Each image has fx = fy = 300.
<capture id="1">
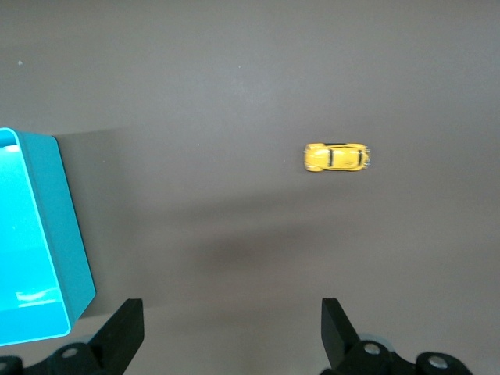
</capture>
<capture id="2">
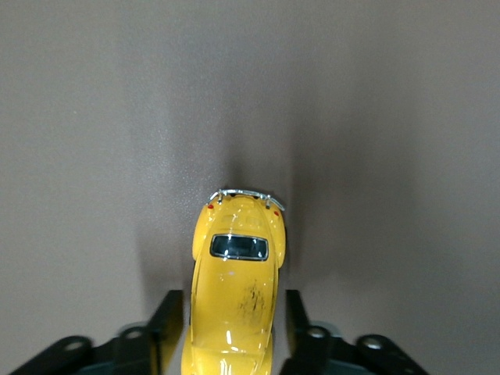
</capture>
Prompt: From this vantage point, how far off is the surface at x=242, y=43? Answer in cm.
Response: 14.9

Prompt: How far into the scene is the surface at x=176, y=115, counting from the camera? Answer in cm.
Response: 15.3

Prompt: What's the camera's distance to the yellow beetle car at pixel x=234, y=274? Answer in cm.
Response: 12.5

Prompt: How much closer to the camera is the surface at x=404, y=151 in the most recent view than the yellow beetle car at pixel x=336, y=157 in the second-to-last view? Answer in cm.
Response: 33.7

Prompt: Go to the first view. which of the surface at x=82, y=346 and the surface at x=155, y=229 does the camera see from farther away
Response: surface at x=155, y=229

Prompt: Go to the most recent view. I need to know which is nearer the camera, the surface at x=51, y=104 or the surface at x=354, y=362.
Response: surface at x=354, y=362

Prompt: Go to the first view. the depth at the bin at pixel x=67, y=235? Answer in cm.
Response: 49.8

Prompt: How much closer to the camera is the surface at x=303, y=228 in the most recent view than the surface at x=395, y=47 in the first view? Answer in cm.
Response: 33.4

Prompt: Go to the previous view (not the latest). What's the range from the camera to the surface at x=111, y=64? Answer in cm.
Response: 49.3

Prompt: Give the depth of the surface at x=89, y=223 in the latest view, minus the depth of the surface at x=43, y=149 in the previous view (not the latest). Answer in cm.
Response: -31.1

